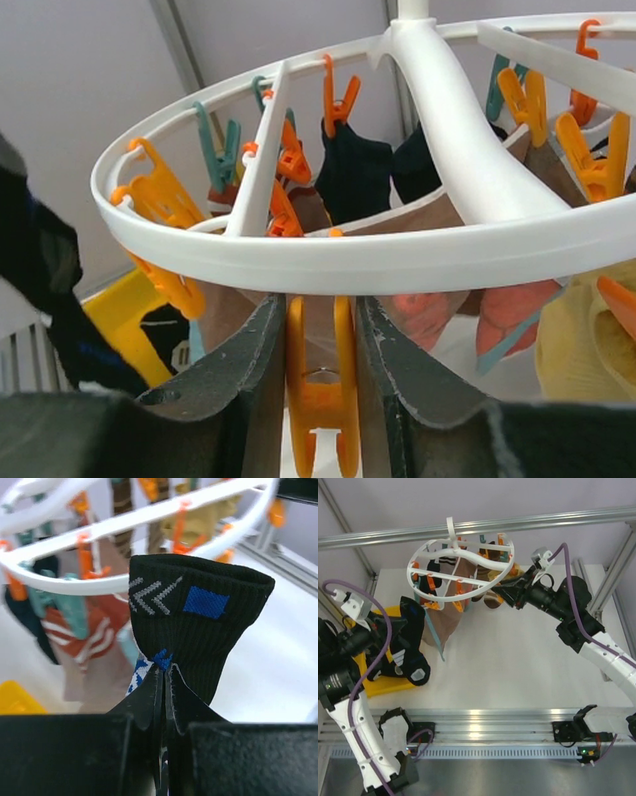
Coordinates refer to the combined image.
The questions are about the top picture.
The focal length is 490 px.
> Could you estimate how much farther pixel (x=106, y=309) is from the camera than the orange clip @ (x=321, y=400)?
22.6 inches
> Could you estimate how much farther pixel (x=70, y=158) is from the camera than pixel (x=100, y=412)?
26.2 inches
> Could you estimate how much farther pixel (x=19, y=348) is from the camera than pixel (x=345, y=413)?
24.4 inches
